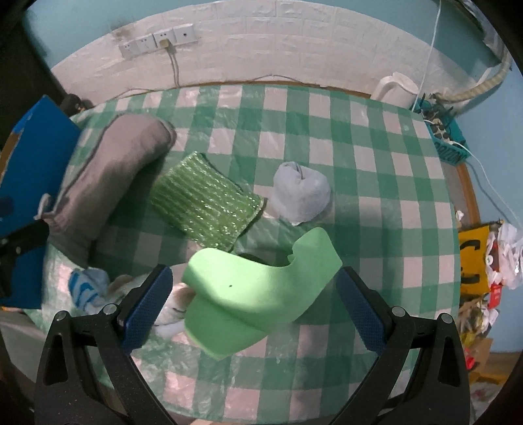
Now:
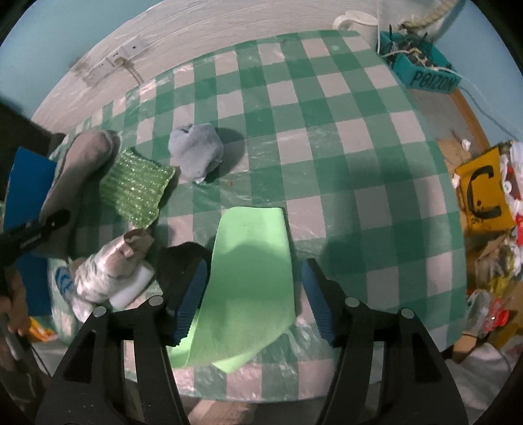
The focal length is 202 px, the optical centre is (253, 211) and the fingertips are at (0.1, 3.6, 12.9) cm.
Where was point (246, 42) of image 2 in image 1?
[337, 91]
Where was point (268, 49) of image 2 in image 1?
[357, 109]
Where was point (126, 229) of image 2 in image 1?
[184, 249]
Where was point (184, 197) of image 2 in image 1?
[267, 232]
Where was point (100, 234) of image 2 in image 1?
[139, 243]
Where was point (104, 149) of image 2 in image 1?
[162, 142]
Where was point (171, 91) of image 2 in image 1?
[259, 110]
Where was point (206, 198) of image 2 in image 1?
[293, 240]
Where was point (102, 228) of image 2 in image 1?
[144, 236]
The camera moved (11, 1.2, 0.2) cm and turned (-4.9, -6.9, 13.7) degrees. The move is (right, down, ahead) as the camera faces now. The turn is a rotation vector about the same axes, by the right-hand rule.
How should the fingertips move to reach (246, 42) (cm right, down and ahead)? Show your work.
In image 1: (337, 91)
Lens distortion: too large to triangulate
Depth by eye ≈ 19.6 cm
Right of the camera ≈ -0.9 cm
Down from the camera ≈ -22.2 cm
Offset = (right, down, depth) - fingertips = (-0.9, -22.2, 19.6) - (0.1, 3.6, 12.9) = (-1.0, -25.8, 6.7) cm
Is that point where the fingertips would close? no
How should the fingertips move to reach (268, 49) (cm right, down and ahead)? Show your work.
In image 1: (357, 109)
Lens distortion: too large to triangulate
Depth by eye ≈ 19.5 cm
Right of the camera ≈ 1.9 cm
Down from the camera ≈ -20.6 cm
Offset = (right, down, depth) - fingertips = (1.9, -20.6, 19.5) - (0.1, 3.6, 12.9) = (1.8, -24.2, 6.6) cm
Is that point where the fingertips would close? no
